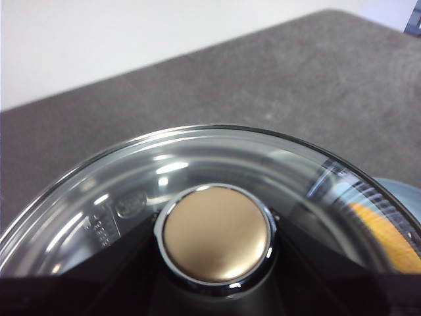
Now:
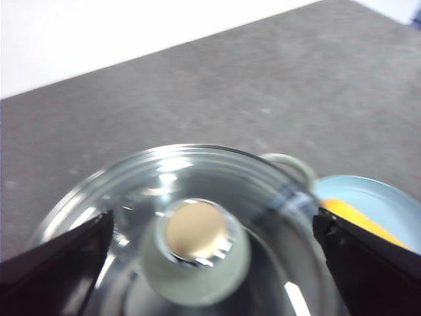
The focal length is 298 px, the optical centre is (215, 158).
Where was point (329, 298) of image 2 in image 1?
hidden
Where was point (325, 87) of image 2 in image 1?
[328, 91]
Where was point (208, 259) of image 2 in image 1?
moved
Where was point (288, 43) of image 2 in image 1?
[285, 52]
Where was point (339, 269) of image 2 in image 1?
on the gripper
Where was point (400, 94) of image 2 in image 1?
[405, 95]
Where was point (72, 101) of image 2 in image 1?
[64, 114]
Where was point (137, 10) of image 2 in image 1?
[132, 22]
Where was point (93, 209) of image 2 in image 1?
[80, 215]
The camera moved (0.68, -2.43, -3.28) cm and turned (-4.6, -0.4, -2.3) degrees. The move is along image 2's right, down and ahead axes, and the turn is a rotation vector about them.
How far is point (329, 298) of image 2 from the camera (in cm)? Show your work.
In image 1: hidden, so can't triangulate
Depth ≈ 22.6 cm
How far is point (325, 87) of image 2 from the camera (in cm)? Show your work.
In image 1: (328, 91)
Lens distortion: small
With the camera's turn undone = (328, 91) rotated by (4.6, 0.4, 2.3) degrees = (336, 70)
Shift in y = 70 − 87 = -17 px
Pixels from centre = 70 − 158 = -88 px
Depth = (focal length × move down − pixels from centre × move ahead) ÷ shift = (298 × (-2.43) − (-88) × (-3.28)) ÷ (-17) = (-724.14 − 288.64) ÷ (-17) = -1012.78 ÷ (-17) = 59.6 cm
